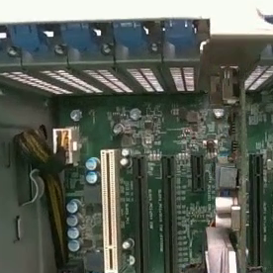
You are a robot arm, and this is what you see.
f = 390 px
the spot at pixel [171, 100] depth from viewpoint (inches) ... 11
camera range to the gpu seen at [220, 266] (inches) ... 5
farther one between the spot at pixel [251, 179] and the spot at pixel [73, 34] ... spot at pixel [251, 179]
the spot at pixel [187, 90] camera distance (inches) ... 10
